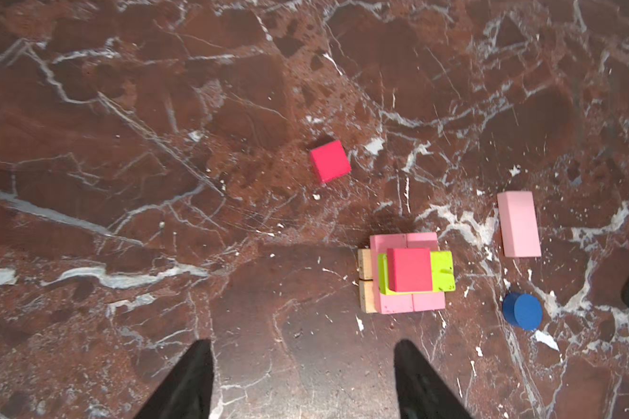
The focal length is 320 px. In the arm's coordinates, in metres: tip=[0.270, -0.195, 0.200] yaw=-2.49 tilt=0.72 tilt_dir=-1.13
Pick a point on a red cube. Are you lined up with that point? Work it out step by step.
Red cube: pixel (409, 261)
Going straight down, the gripper lands at: (263, 297)
Offset right in the picture ~ 0.105 m
Offset up in the picture ~ 0.027 m
Picture right, in the arm's axes = (cos(yaw), sin(yaw)) = (cos(-2.49), sin(-2.49)) = (-0.795, -0.606)
Picture up, in the arm's axes = (-sin(yaw), cos(yaw)) = (0.606, -0.795)
Move = offset right * picture right + offset up * picture up = 0.105 * (-0.795, -0.606) + 0.027 * (0.606, -0.795) = (-0.067, -0.085) m
Target = tip + move = (0.270, -0.195) + (-0.067, -0.085) = (0.203, -0.280) m
Length of the move = sqrt((-0.067)**2 + (-0.085)**2) = 0.108 m
Lined up (within 0.02 m)? 0.108 >= 0.02, so no
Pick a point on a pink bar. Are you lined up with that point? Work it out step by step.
Pink bar: pixel (516, 202)
Going straight down, the gripper lands at: (263, 297)
Offset right in the picture ~ 0.247 m
Offset up in the picture ~ 0.080 m
Picture right, in the arm's axes = (cos(yaw), sin(yaw)) = (cos(-2.49), sin(-2.49)) = (-0.795, -0.606)
Picture up, in the arm's axes = (-sin(yaw), cos(yaw)) = (0.606, -0.795)
Move = offset right * picture right + offset up * picture up = 0.247 * (-0.795, -0.606) + 0.080 * (0.606, -0.795) = (-0.148, -0.213) m
Target = tip + move = (0.270, -0.195) + (-0.148, -0.213) = (0.122, -0.408) m
Length of the move = sqrt((-0.148)**2 + (-0.213)**2) = 0.259 m
Lined up (within 0.02 m)? 0.259 >= 0.02, so no
